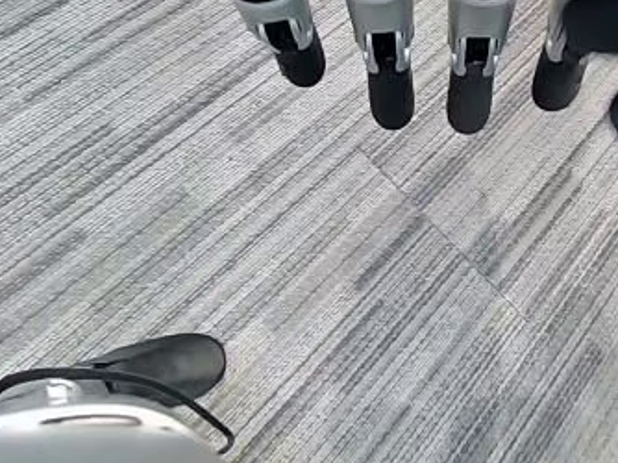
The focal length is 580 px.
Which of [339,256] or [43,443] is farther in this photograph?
[339,256]

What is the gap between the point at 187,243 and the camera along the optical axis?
1.965 feet

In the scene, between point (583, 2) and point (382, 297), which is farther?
point (382, 297)

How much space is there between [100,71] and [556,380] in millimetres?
594

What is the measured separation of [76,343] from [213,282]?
12.4 centimetres

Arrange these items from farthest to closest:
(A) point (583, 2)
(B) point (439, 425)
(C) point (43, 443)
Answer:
(B) point (439, 425), (C) point (43, 443), (A) point (583, 2)

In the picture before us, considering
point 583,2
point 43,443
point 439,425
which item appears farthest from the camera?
point 439,425

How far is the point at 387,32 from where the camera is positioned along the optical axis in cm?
14.8

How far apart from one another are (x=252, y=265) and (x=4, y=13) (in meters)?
0.341

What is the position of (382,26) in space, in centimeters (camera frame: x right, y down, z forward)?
(1.9, -5.2, 14.5)

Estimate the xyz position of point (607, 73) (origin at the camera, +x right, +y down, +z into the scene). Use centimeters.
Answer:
(42.7, -23.0, 76.4)

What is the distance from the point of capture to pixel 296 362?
0.587 meters

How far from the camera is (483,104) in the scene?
0.555ft

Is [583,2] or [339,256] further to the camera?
[339,256]

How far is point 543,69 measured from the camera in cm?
14.7

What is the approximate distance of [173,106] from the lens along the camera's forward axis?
0.629 metres

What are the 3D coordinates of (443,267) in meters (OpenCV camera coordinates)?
(0.151, 0.041, 0.639)

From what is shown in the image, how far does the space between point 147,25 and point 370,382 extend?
43.8 cm

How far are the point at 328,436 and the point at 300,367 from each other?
7.1cm

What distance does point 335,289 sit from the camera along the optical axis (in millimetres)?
610

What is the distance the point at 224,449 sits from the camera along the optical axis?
1.832 feet

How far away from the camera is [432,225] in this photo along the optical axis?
648mm

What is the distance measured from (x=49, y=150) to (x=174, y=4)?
0.200 m
